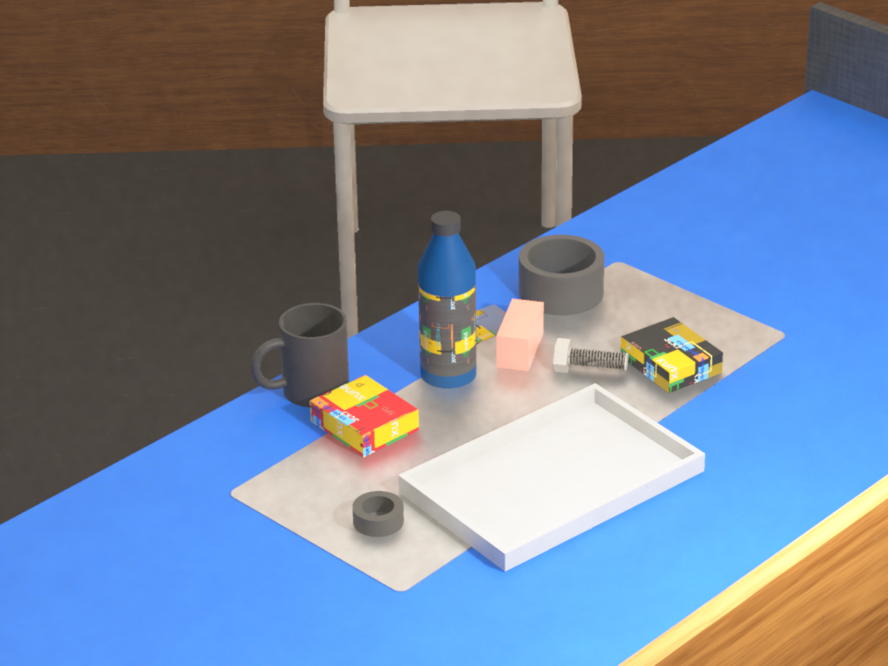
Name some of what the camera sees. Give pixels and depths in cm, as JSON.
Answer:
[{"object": "box", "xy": [672, 355], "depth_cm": 259.9}, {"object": "block", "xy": [519, 335], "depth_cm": 261.3}]

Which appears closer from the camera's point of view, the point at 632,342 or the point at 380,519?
the point at 380,519

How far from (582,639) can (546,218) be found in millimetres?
2540

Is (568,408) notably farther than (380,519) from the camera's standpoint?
Yes

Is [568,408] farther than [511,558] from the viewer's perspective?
Yes

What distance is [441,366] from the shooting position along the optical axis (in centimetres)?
258.7

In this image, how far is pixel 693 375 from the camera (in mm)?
2594

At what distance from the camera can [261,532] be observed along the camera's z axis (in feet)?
7.859

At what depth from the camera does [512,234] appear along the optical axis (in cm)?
472.9

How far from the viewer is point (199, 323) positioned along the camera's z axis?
4.473 meters

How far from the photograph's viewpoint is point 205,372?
4337 mm

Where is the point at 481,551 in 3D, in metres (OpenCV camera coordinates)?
(0.036, 0.208, 2.356)

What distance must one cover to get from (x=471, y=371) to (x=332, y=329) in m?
0.152

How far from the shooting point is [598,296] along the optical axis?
2.733 metres

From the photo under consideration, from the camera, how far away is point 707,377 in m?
2.607

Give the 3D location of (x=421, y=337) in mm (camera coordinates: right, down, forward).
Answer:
(-24, 5, 2590)

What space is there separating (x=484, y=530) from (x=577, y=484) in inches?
4.66

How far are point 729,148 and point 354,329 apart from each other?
1476mm
